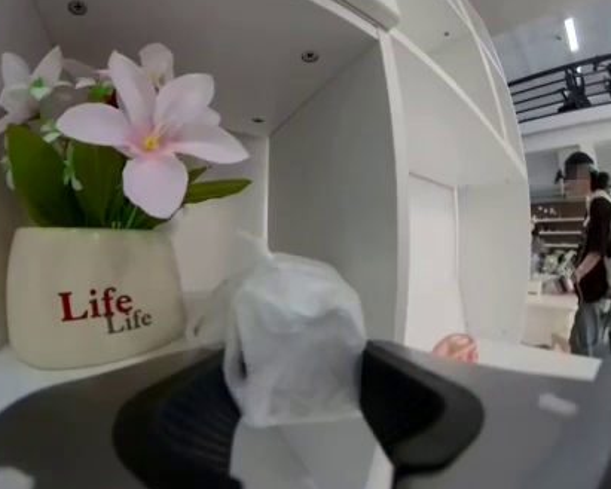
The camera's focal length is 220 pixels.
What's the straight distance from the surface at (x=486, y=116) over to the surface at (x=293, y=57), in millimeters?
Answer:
465 mm
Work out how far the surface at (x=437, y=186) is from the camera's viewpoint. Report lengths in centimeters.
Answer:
63.6 cm
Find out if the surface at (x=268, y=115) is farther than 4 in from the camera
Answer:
yep
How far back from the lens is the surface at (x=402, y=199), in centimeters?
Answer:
13.8 cm
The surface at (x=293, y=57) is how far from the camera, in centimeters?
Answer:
15.5 cm
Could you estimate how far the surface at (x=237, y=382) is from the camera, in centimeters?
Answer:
7.5 cm
